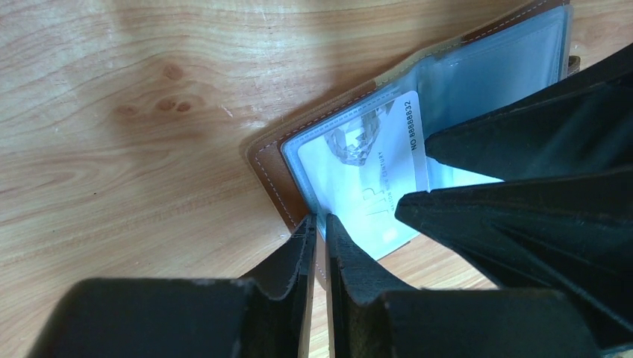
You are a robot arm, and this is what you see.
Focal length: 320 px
1. Given 13 centimeters, is point (578, 191) nearer the camera than that? True or false?
True.
2. Given 4.8 centimeters, is point (261, 87) nearer the camera than that? True or false?
False.
3. Given 25 centimeters, is point (254, 105) nearer the camera than that? True or false?
True.
